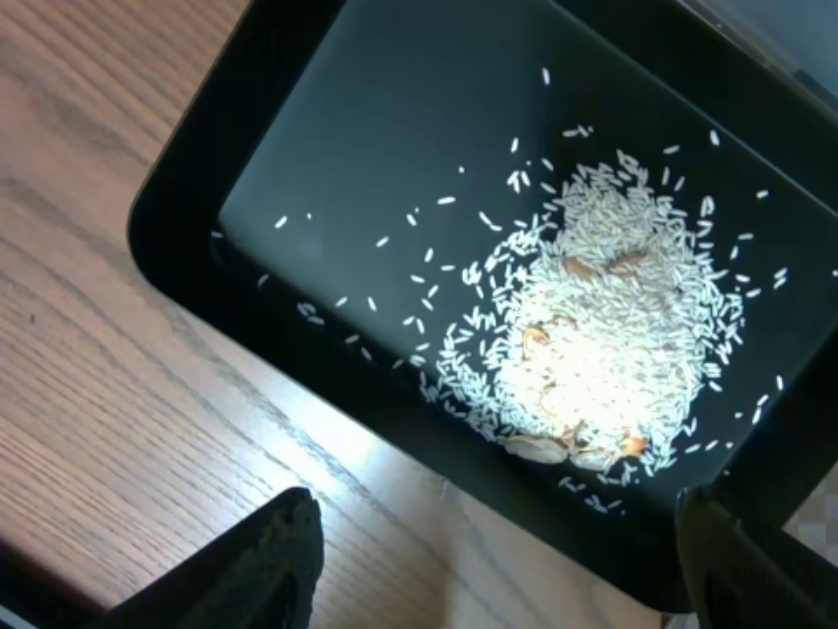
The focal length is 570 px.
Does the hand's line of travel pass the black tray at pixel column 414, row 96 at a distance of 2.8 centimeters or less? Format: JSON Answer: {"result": false}
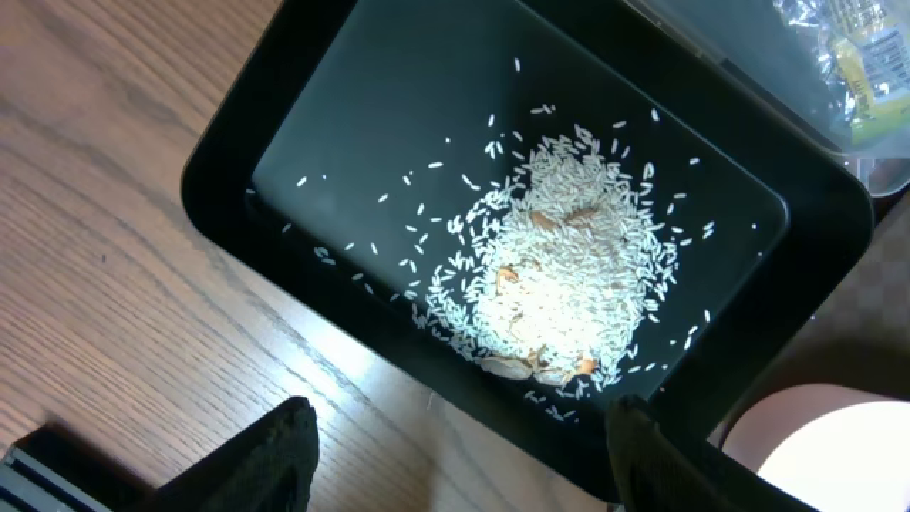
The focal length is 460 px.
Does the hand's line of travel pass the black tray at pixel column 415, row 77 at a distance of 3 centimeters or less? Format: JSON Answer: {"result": false}
